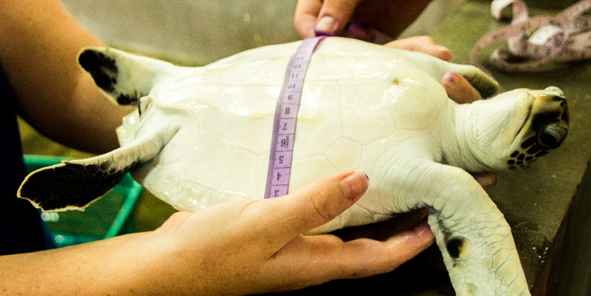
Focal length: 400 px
How wide is the purple measuring tape at x=287, y=119, for grasping purposes? Answer: 1.3 centimetres
Could you estimate how far the purple measuring tape at x=287, y=119 is from the camera? Answer: 23.4 centimetres
